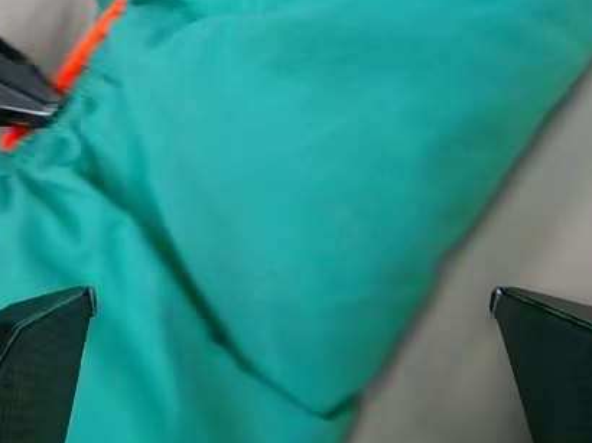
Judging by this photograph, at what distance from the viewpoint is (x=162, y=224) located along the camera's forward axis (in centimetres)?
13.3

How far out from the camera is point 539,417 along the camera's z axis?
88mm

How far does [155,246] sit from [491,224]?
0.243 feet

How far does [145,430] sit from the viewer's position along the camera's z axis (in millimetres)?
114

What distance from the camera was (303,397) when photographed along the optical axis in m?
0.108

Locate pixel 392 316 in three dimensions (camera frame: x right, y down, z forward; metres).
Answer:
(0.018, 0.018, 0.108)

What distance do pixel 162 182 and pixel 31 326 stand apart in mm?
60

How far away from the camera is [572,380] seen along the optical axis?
0.261 ft

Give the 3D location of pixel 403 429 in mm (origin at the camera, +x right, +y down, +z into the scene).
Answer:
(21, 41, 110)

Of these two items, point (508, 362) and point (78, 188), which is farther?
point (78, 188)

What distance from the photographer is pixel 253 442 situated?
4.30 inches

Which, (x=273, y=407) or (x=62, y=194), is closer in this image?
(x=273, y=407)

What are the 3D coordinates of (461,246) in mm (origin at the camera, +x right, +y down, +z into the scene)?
(32, 5, 112)

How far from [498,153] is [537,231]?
0.053 feet

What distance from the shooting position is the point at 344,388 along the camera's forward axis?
109 mm

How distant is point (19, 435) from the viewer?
0.225 feet

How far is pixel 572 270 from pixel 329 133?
49mm

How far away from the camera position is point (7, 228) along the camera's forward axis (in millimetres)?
159

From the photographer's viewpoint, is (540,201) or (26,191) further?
(26,191)

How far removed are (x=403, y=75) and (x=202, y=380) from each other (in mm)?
70
